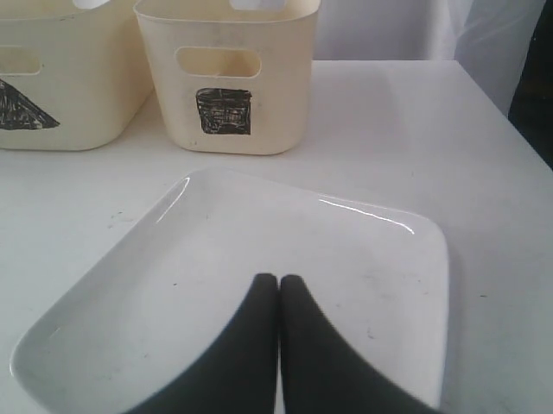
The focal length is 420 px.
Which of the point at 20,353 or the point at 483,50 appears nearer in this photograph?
the point at 20,353

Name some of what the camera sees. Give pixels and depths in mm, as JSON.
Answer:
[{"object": "large white plate", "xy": [363, 258], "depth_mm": 345}]

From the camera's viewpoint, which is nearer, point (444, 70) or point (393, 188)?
point (393, 188)

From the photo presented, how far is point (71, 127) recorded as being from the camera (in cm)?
45.7

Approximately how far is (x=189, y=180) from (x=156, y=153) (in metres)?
0.089

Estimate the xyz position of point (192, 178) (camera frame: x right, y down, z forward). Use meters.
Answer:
(-0.082, -0.009, 0.418)

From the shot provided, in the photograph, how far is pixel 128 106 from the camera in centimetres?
51.5

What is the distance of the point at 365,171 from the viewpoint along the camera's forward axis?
451 millimetres

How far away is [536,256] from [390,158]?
0.568 feet

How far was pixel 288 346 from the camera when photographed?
0.081 m

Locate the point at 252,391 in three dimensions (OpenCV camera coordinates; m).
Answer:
(-0.003, 0.031, 0.065)

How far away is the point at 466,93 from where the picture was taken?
2.013 feet

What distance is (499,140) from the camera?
506 mm

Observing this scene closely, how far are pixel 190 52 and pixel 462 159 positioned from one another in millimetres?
315

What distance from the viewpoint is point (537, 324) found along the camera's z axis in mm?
298

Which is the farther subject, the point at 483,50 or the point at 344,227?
the point at 483,50

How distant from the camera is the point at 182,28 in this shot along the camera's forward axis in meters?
0.370

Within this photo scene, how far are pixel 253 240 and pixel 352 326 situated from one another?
0.112 m
